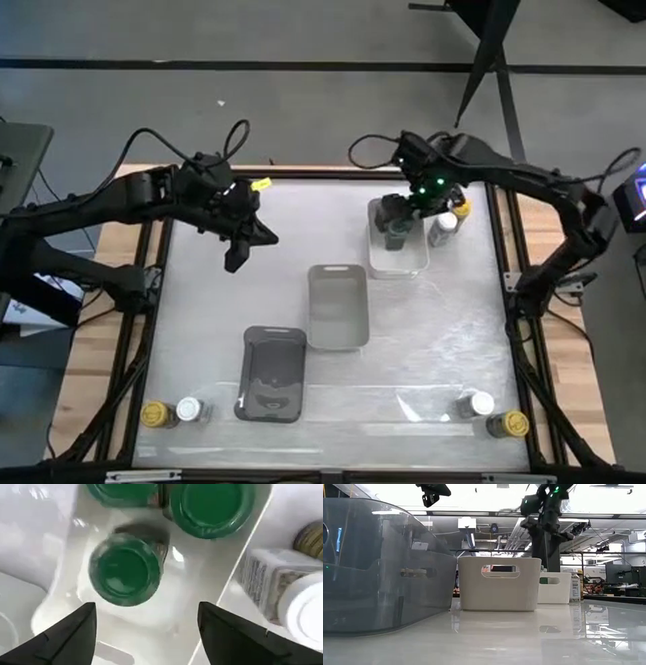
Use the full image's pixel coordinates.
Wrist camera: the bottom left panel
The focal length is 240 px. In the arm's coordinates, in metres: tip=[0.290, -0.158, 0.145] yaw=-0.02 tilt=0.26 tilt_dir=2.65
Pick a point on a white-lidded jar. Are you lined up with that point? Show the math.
White-lidded jar: pixel (311, 603)
Spot straight below the gripper: (158, 589)
Error right in the picture ≈ 0.086 m
Error up in the picture ≈ -0.005 m
Picture right, in the arm's axes = (cos(yaw), sin(yaw)) = (cos(-0.02), sin(-0.02)) = (1.000, -0.020)
Picture up, in the arm's axes = (-sin(yaw), cos(yaw)) = (0.020, 1.000)
Move = error right * picture right + error up * picture up = 0.086 * (1.000, -0.020) + (-0.005) * (0.020, 1.000) = (0.086, -0.007) m
Target = tip + move = (0.290, -0.158) + (0.086, -0.007) = (0.376, -0.165) m
Distance to move = sqrt(0.086^2 + (-0.007)^2) = 0.086 m
Lined up (within 0.02 m)? 0.086 >= 0.02, so no
